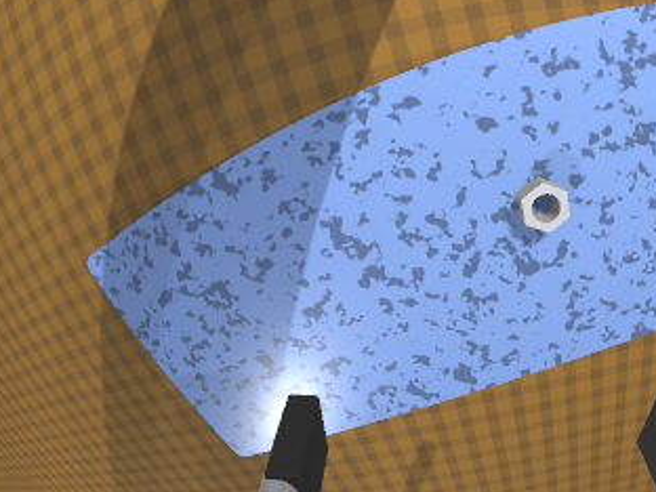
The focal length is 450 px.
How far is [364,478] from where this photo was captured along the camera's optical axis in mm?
348

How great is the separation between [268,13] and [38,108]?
174 mm

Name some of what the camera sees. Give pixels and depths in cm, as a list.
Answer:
- nut (551, 213): 22.6 cm

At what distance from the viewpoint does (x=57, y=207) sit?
0.291 m

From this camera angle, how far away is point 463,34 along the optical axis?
207 mm

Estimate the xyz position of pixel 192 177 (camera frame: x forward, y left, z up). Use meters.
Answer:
(0.265, 0.083, 0.044)

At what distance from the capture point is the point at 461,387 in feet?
0.951

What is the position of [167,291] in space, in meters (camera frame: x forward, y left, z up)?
(0.300, 0.113, -0.027)

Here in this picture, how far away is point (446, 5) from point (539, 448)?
0.327 meters

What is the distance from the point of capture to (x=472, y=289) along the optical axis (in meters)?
0.259

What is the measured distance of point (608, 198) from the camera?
0.220 metres

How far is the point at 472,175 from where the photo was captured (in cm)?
23.3

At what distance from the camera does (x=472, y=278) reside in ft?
0.842
